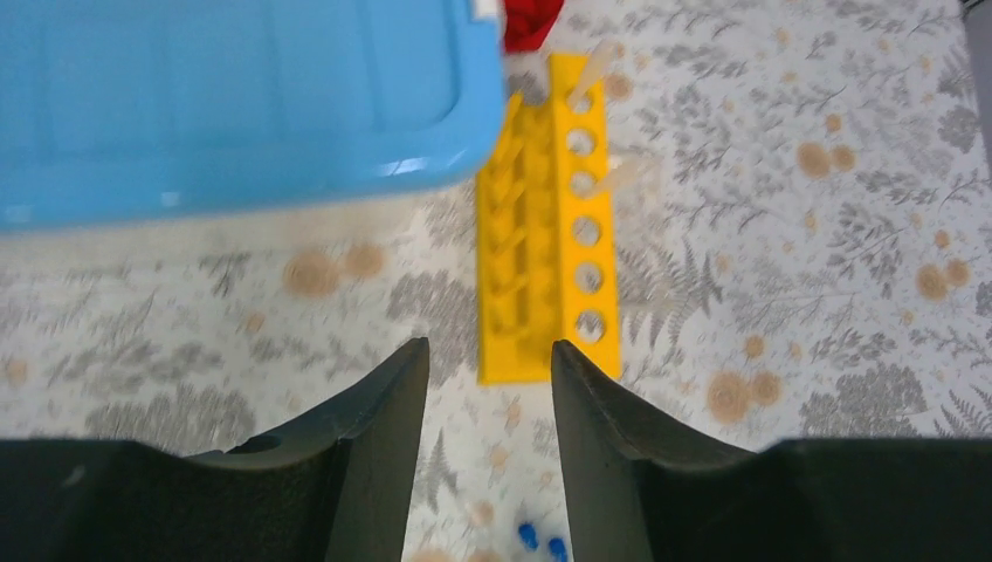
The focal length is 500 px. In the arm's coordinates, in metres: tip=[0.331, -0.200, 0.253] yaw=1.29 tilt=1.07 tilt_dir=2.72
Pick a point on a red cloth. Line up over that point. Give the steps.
Red cloth: at (525, 34)
Spot straight below the gripper: (414, 368)
Error right in the image ~ 0.083 m
Error up in the image ~ 0.288 m
Image right, in the arm's axes = (cos(yaw), sin(yaw)) = (cos(1.29), sin(1.29)) = (0.277, 0.961)
Image up, in the arm's axes = (-sin(yaw), cos(yaw)) = (-0.961, 0.277)
Move = error right * image right + error up * image up = 0.083 * (0.277, 0.961) + 0.288 * (-0.961, 0.277) = (-0.254, 0.160) m
Target = tip + move = (0.331, -0.200) + (-0.254, 0.160) = (0.077, -0.040) m
Distance to move = sqrt((-0.254)**2 + 0.160**2) = 0.300 m
Lined up before moving (within 0.02 m)? 0.300 >= 0.02, so no
